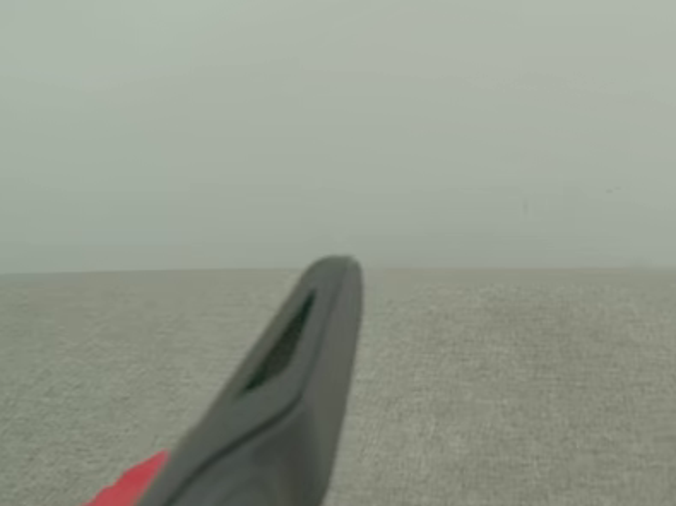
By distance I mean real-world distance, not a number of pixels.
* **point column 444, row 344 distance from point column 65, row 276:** 29.2 centimeters.
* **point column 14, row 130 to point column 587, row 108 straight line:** 49.6 centimeters.
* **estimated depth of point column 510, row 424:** 33.9 centimeters.
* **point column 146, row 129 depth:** 74.8 centimeters.
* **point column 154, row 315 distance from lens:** 48.9 centimeters.
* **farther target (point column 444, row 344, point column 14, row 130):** Point column 14, row 130.
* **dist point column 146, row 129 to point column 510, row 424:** 50.0 centimeters.
